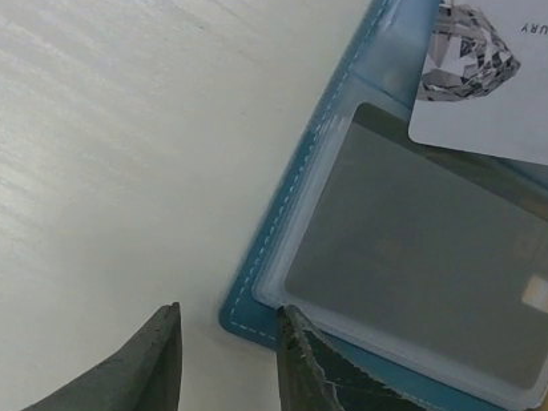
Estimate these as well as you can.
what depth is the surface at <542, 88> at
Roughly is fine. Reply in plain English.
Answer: Relative to the camera, the surface at <542, 88> sits at a depth of 0.15 m.
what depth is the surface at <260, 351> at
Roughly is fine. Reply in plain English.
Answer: Relative to the camera, the surface at <260, 351> sits at a depth of 0.16 m.
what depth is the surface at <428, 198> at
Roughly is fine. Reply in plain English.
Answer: Relative to the camera, the surface at <428, 198> sits at a depth of 0.16 m.
